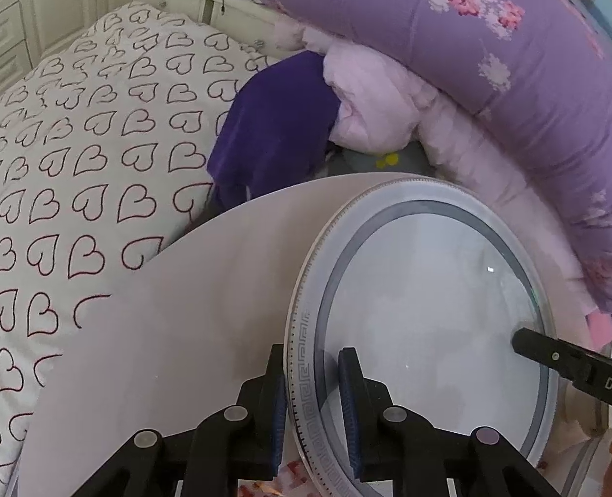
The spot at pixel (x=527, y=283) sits nineteen centimetres from the camera.
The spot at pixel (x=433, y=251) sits eighteen centimetres from the camera.
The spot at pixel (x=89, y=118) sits sixty-two centimetres from the camera.
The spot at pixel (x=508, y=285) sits nineteen centimetres from the camera.
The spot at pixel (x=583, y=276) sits fifty-three centimetres from the camera.
